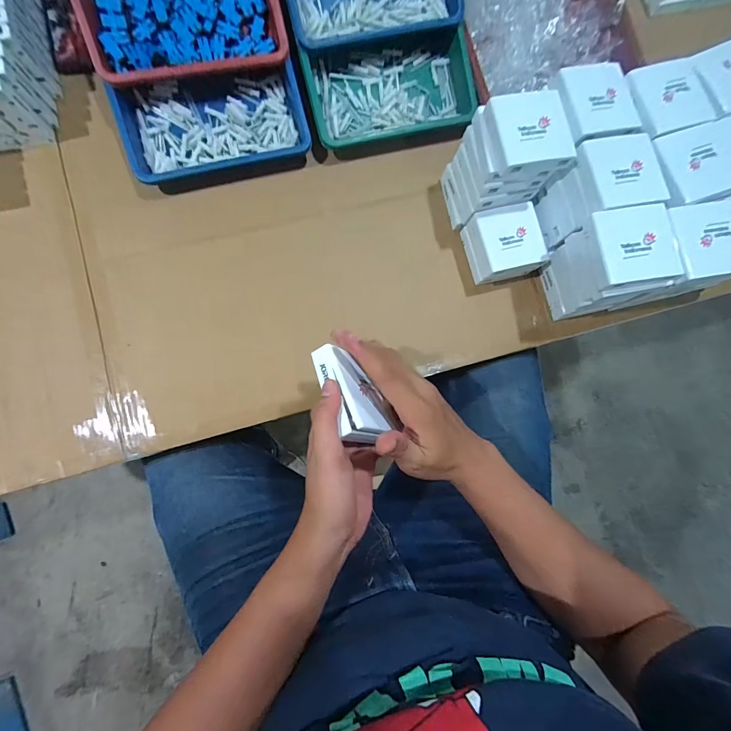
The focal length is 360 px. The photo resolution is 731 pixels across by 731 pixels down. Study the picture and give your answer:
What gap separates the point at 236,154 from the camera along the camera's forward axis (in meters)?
0.505

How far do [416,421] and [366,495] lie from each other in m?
0.087

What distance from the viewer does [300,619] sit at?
0.932 feet

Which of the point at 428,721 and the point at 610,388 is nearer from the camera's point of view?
the point at 428,721

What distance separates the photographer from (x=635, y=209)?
39.5 cm

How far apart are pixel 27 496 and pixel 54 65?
44.89 inches

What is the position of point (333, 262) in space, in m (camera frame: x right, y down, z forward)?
(-0.055, -0.176, 0.611)

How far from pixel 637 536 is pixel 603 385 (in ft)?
1.961

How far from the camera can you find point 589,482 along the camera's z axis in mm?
1290

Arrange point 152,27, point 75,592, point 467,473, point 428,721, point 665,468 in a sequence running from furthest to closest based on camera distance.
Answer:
point 665,468 > point 75,592 > point 152,27 > point 467,473 > point 428,721

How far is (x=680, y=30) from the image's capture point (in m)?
0.616

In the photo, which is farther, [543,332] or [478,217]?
[543,332]

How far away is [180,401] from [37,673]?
4.083 ft

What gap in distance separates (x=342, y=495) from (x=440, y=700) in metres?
0.140

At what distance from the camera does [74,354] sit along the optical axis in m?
0.464

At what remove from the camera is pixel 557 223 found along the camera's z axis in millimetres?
461

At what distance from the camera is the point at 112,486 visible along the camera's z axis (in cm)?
106.9

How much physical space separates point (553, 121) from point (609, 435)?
4.137 feet

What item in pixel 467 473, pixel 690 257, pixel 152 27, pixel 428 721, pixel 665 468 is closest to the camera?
pixel 428 721

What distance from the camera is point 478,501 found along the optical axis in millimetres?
346

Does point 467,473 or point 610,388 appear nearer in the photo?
point 467,473

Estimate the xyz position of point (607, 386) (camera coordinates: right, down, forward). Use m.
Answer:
(0.891, 0.076, 1.316)

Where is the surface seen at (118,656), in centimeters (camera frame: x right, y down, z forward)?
(-73.4, 86.7, 106.3)
